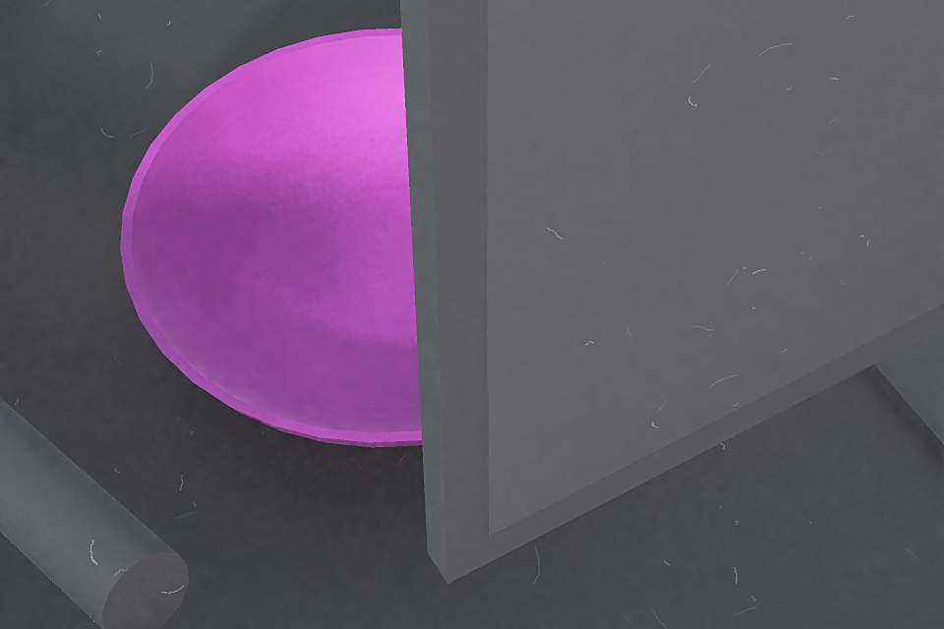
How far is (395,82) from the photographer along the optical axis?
63.2 centimetres

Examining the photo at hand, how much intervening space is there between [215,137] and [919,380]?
0.720 feet

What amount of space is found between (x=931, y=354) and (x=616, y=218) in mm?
278

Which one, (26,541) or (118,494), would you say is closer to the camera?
(26,541)

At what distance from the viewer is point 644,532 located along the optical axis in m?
0.566

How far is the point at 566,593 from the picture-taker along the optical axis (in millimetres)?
555

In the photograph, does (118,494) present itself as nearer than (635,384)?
No

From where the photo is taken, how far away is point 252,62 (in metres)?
0.620

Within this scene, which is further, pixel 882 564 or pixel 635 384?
pixel 882 564

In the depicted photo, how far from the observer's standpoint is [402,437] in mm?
538

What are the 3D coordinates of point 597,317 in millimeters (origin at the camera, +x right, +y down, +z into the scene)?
(22, 1, 355)

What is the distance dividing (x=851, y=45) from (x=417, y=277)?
81 millimetres

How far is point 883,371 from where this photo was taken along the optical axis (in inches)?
23.15

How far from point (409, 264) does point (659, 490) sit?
4.16 inches

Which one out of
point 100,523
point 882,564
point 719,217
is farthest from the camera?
point 882,564

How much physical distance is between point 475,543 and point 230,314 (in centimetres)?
22.4

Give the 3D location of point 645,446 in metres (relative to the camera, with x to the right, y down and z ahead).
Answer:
(0.034, 0.026, 0.400)

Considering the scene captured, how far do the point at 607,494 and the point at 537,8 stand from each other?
14.6 cm

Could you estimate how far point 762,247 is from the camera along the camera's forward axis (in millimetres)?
368

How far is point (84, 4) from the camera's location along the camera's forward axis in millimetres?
692

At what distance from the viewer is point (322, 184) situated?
2.075 feet

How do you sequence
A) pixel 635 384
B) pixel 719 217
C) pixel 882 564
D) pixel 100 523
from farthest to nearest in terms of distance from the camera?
pixel 882 564 > pixel 100 523 > pixel 635 384 > pixel 719 217

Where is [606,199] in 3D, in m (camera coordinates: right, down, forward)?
(0.022, -0.019, 0.330)
